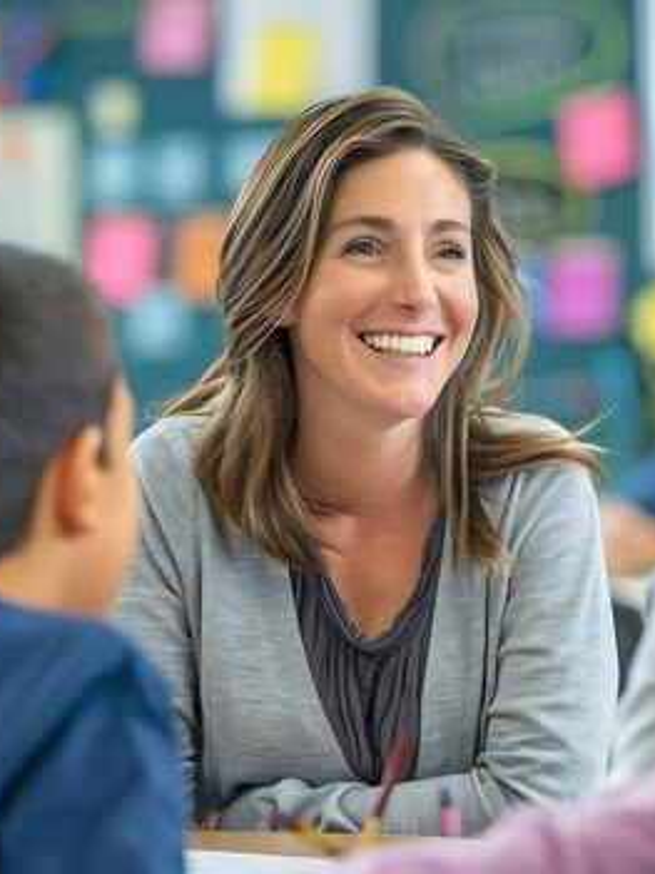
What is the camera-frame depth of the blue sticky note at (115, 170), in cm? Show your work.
Edges: (114, 139), (114, 208)
Physical span parallel to the image plane ≈ 17.8 cm
Apparent span = 208 − 139 = 69 px
Focal length ≈ 3510 px
Depth = focal length × physical span / apparent span = 3510 × 17.8 / 69 = 905.5 cm
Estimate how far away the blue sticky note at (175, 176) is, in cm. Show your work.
Edges: (179, 130), (179, 211)
Physical span parallel to the image plane ≈ 20.1 cm
Apparent span = 211 − 130 = 81 px
Depth = focal length × physical span / apparent span = 3510 × 20.1 / 81 = 871.0 cm
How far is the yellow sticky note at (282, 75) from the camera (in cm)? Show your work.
Edges: (284, 23), (284, 115)
Physical span parallel to the image plane ≈ 22.6 cm
Apparent span = 115 − 23 = 92 px
Depth = focal length × physical span / apparent span = 3510 × 22.6 / 92 = 862.2 cm
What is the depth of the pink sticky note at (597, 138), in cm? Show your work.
Edges: (597, 87), (597, 191)
Physical span parallel to the image plane ≈ 23.4 cm
Apparent span = 191 − 87 = 104 px
Depth = focal length × physical span / apparent span = 3510 × 23.4 / 104 = 789.8 cm
